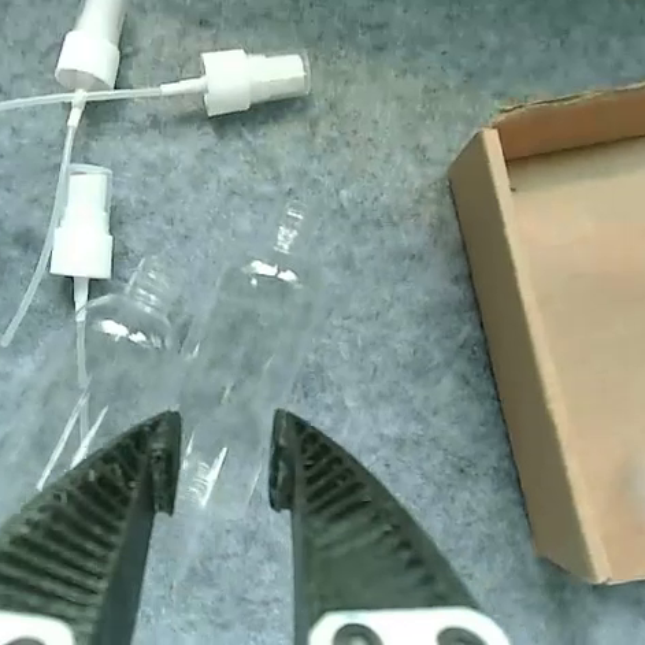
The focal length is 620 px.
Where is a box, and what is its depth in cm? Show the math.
Position in the image: (497, 288)
Opposite edges: (551, 100), (551, 562)
Size in the image = 562 - 100 = 462 px
Physical size ~ 15.8 cm
Distance from the camera = focal length * physical size / size in the image = 620 * 15.8 / 462 = 21.2 cm
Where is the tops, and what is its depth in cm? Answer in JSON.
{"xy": [88, 207], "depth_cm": 23.1}
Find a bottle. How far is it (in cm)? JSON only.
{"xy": [247, 330], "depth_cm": 24.3}
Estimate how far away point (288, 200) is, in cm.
24.8
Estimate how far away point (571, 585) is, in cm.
22.9
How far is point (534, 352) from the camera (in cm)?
19.8
